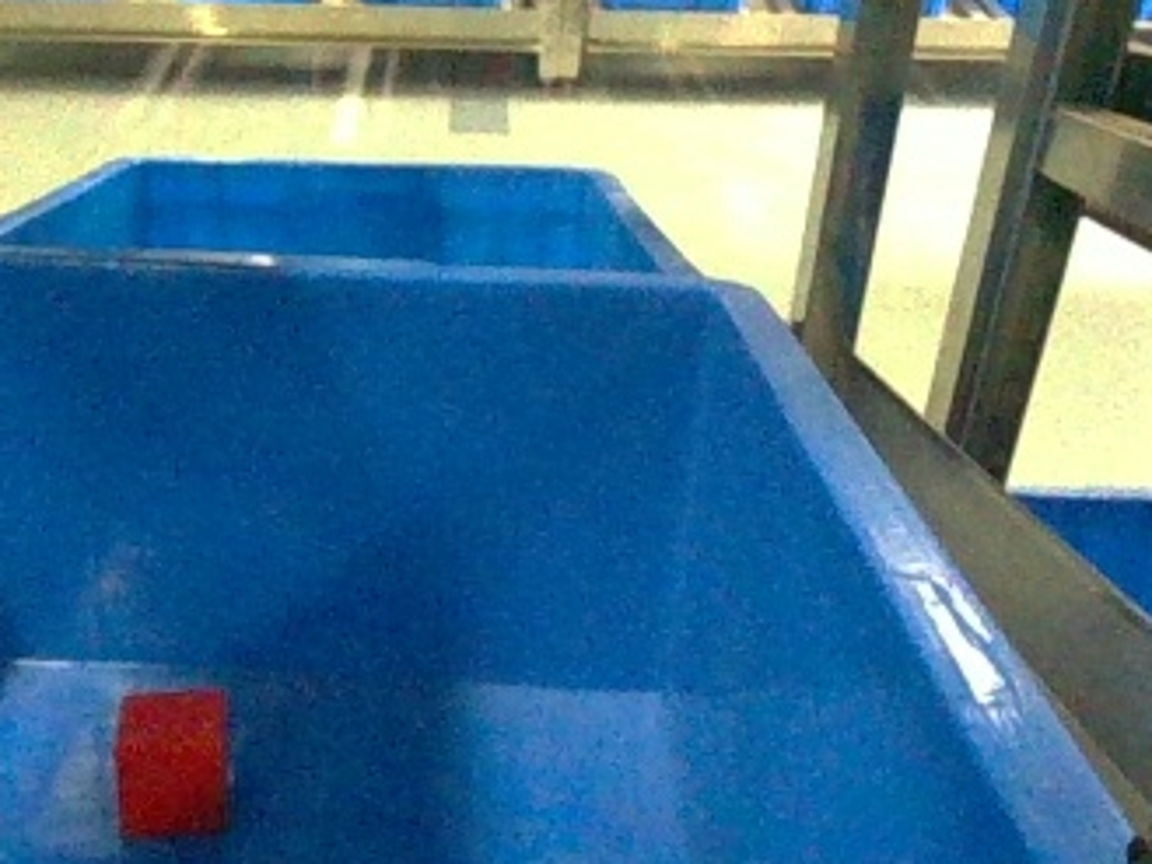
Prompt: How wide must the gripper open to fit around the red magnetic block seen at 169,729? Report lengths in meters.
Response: about 0.035 meters

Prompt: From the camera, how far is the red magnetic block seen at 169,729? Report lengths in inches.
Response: about 18.3 inches

